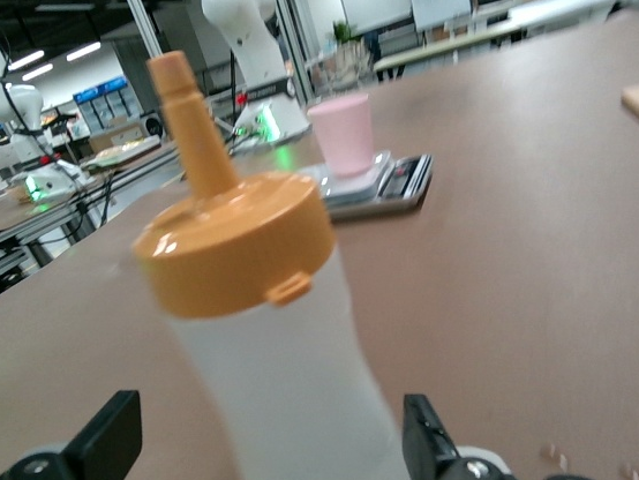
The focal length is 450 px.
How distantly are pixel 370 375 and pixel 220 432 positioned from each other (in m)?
0.098

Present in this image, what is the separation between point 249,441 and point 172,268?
0.196ft

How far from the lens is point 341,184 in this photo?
21.08 inches

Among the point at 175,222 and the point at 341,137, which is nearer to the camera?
the point at 175,222

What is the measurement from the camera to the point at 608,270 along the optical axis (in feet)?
0.995

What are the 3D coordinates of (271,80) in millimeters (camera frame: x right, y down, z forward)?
(-122, -406, 1129)

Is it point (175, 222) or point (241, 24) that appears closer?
point (175, 222)

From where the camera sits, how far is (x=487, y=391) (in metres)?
0.241

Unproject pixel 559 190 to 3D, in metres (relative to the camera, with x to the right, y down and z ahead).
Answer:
(0.230, -0.047, 0.432)

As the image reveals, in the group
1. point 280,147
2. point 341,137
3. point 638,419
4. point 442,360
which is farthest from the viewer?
point 280,147

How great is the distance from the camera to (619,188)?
402 mm

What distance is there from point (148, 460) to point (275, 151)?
86.1 centimetres

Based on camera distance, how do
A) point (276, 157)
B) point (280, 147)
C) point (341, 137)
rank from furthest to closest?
point (280, 147) > point (276, 157) > point (341, 137)

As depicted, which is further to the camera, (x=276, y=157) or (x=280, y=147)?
(x=280, y=147)

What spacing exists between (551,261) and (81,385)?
0.386 meters

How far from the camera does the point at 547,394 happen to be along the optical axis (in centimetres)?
22.8

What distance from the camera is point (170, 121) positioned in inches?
4.41

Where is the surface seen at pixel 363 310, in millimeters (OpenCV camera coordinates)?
(34, 54, 344)

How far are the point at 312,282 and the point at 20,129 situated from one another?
1.787 m

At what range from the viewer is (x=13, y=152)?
1.565 meters

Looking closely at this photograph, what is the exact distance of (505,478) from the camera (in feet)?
0.337

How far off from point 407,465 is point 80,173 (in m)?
1.753

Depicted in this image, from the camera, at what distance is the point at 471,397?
24.0 cm
